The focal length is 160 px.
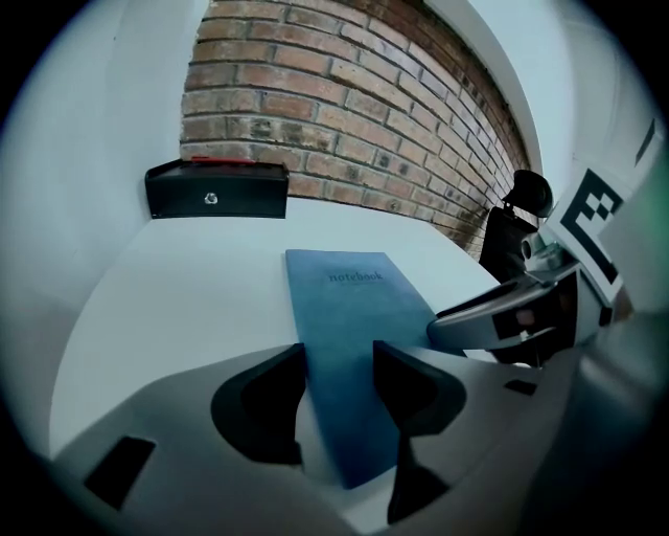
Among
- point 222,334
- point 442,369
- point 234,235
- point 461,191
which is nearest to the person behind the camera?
point 442,369

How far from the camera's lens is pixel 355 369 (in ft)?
0.378

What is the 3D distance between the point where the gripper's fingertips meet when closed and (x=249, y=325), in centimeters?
7.9

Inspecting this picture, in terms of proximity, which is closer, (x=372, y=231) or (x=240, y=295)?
(x=240, y=295)

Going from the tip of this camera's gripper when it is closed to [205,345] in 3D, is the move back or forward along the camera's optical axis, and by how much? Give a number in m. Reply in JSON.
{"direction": "back", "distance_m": 0.021}

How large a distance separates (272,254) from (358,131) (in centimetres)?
36.8

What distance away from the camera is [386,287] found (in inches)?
6.88

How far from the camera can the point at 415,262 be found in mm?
273

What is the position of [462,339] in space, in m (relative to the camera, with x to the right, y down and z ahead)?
(0.099, 0.058, 0.099)

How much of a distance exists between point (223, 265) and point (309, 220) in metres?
0.179

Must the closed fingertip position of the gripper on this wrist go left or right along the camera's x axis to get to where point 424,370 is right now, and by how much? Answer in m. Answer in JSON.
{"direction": "right", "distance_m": 0.035}

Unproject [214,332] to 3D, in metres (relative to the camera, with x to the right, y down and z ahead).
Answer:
(-0.094, 0.051, 0.099)

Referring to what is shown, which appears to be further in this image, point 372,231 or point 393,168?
point 393,168

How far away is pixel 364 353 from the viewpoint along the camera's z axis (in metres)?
0.123

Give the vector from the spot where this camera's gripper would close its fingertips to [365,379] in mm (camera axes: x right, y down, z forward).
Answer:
(15, 38, 1)

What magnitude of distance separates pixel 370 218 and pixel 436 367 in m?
0.384

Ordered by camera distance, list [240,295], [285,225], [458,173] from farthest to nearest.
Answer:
[458,173]
[285,225]
[240,295]

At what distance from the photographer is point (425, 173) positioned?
450 mm

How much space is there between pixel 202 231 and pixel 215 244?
4.3cm

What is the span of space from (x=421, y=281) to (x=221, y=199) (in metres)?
0.340

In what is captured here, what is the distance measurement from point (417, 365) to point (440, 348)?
0.080 m

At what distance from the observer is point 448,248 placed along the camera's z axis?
1.338ft

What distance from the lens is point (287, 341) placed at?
11.5cm

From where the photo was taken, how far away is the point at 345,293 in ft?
0.508

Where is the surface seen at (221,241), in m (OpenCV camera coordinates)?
(-0.152, -0.033, 0.180)

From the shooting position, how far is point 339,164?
1.190 feet

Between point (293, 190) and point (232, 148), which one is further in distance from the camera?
point (293, 190)
